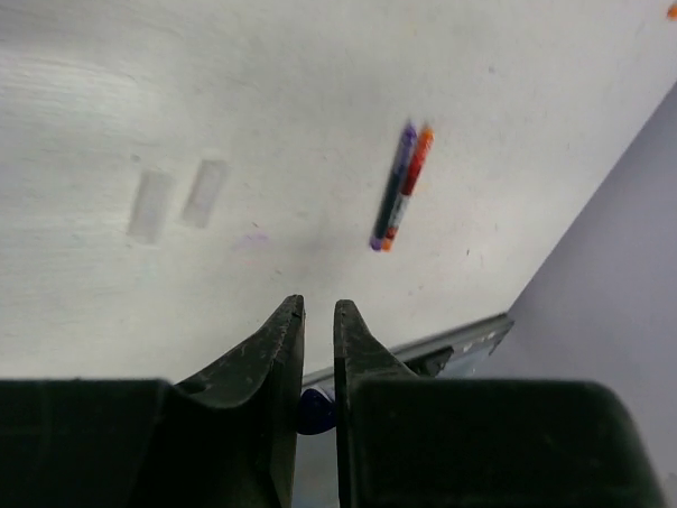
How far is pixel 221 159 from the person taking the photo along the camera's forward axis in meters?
0.249

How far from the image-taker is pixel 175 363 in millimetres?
337

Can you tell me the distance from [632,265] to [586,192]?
146mm

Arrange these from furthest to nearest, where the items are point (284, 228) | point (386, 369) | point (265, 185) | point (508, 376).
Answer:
1. point (508, 376)
2. point (284, 228)
3. point (265, 185)
4. point (386, 369)

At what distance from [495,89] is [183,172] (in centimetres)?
26.1

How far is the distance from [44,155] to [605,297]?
0.778m

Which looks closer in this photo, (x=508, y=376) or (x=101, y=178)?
(x=101, y=178)

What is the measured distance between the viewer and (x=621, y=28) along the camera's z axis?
1.366 feet

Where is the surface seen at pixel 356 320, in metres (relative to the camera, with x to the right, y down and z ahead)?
(0.005, 0.018, 0.122)

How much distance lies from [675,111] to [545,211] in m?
0.244

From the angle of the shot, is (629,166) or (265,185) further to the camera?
(629,166)

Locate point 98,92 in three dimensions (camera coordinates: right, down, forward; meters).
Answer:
(-0.105, -0.071, 0.191)

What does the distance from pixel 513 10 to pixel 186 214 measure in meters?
0.268

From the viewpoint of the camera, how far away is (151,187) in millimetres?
234

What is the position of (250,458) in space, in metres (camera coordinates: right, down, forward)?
(-0.012, 0.029, 0.061)

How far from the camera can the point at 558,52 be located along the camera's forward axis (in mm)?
379

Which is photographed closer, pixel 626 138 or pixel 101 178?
pixel 101 178

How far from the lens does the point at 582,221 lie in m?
0.724

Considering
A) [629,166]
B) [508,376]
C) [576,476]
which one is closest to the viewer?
[576,476]

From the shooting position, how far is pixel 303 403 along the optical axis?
5.12 inches

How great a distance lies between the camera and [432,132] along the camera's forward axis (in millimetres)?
342

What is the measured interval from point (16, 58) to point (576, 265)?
783mm

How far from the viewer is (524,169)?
479mm
